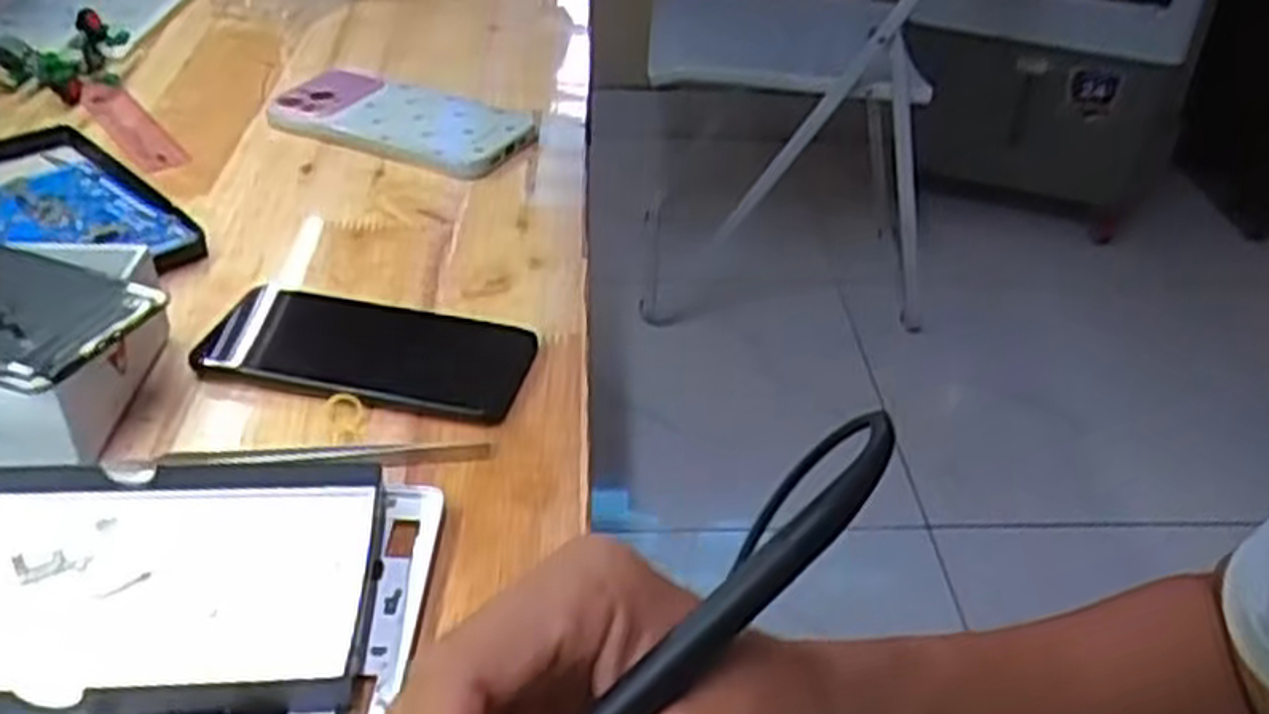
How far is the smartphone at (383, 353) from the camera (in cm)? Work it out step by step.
Edges: (213, 327), (525, 380)
Real span across the line of sight: about 14.6 cm
Span in pixels = sqrt((525 - 213)^2 + (380 - 327)^2) = 316 px
Focal length: about 1110 px
Depth = focal length * real span / span in pixels = 1110 * 14.6 / 316 = 51.3 cm
